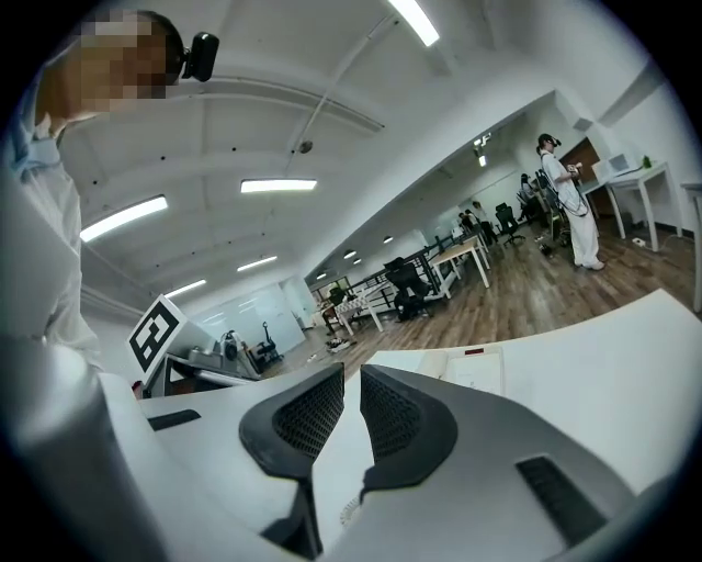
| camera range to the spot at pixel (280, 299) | 523.0 cm. |
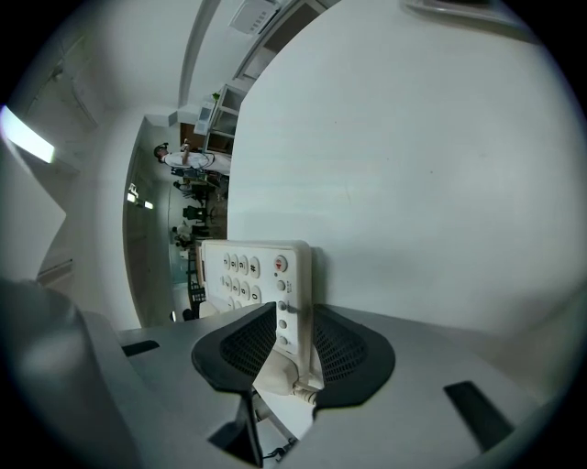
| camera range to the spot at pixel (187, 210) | 383.4 cm. |
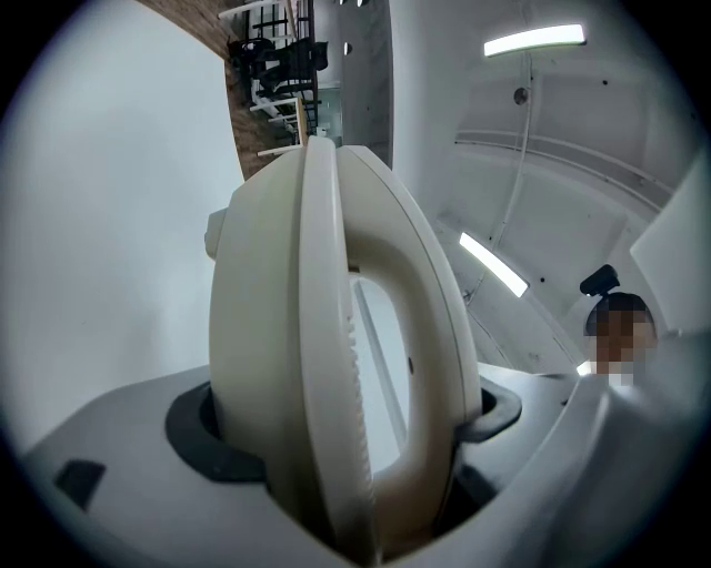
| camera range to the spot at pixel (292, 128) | 373.4 cm. |
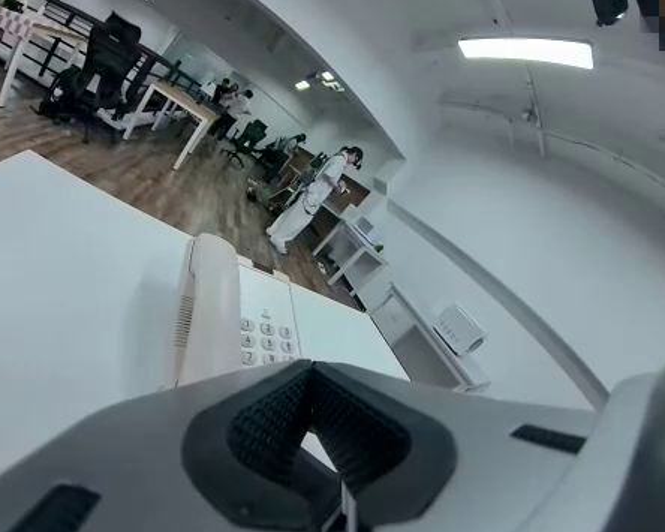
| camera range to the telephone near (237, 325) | 18.7 cm. |
